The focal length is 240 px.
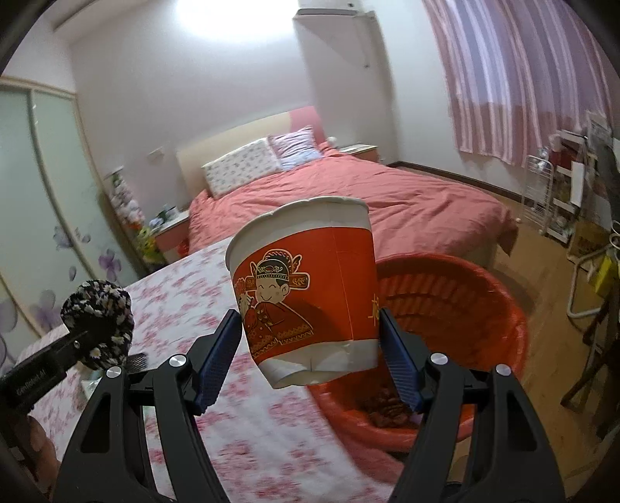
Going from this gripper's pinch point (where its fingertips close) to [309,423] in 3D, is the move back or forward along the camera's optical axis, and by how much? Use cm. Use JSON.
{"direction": "forward", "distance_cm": 4.1}

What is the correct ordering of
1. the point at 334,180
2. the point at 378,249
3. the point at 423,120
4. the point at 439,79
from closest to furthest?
the point at 378,249, the point at 334,180, the point at 439,79, the point at 423,120

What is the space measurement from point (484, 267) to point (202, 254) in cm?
125.3

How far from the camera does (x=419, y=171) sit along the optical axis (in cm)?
264.5

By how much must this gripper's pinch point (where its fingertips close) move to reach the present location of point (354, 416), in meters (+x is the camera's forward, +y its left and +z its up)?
(0.049, -0.039, -0.112)

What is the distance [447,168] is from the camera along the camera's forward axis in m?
2.269

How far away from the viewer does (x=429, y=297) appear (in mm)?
350

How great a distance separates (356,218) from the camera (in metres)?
0.108

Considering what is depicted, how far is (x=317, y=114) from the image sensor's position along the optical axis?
2185mm

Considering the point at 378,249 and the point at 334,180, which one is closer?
the point at 378,249

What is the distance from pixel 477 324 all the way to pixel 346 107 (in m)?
2.715

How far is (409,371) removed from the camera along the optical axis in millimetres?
72

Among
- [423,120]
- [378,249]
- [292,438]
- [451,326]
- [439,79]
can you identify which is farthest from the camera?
[423,120]

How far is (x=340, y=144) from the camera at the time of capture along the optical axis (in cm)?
249.8

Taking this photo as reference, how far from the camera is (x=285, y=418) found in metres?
0.179

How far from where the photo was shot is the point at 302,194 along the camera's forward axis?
4.845 feet

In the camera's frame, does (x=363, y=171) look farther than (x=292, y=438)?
Yes

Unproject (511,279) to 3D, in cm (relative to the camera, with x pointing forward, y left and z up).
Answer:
(98.8, -113.5, -15.1)

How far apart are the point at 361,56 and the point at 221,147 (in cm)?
199.6

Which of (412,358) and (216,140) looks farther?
(216,140)

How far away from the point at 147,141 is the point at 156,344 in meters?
2.260

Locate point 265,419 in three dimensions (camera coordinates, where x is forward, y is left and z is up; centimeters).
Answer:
(18.1, 4.2, -15.5)

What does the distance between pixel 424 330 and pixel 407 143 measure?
9.542 ft

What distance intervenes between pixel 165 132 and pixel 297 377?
2.447 metres

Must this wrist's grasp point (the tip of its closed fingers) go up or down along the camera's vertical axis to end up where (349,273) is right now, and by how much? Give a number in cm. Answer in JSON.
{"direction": "up", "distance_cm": 2.8}

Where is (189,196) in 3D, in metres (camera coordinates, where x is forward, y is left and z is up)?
(2.088, 1.185, 0.549)

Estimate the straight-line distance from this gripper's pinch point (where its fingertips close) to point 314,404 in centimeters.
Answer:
12.1
